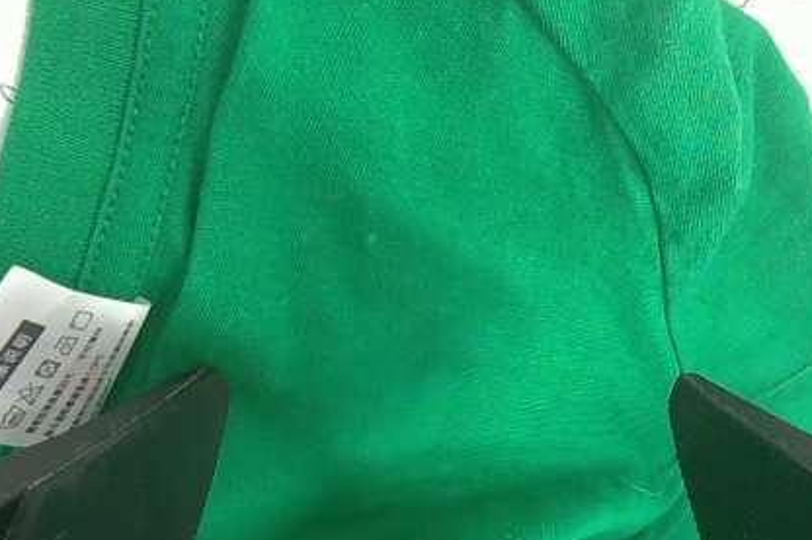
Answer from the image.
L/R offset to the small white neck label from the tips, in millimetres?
69 mm to the left
